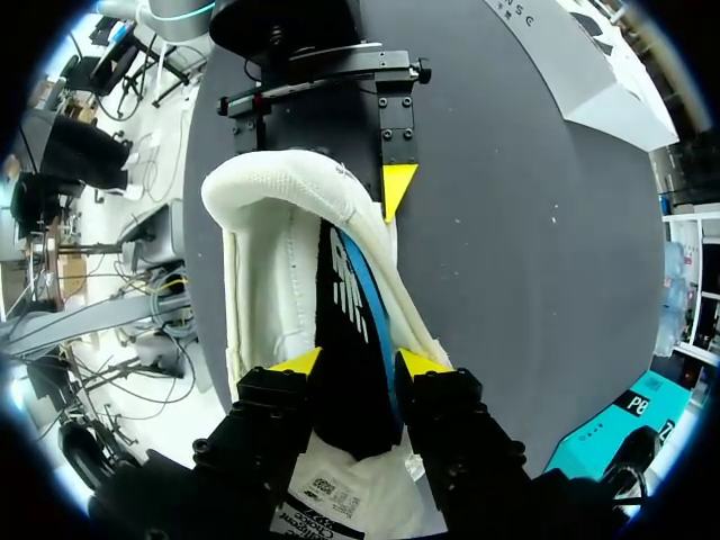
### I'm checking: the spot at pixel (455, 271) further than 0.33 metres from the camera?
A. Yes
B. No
B

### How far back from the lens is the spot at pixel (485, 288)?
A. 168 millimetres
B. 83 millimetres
A

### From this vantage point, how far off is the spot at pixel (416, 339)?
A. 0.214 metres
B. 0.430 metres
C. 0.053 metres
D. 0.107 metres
D

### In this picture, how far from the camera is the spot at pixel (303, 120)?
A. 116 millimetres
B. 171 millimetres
B

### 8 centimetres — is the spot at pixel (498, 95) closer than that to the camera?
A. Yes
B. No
B

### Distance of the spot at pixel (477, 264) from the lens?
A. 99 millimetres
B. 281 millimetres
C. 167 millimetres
C

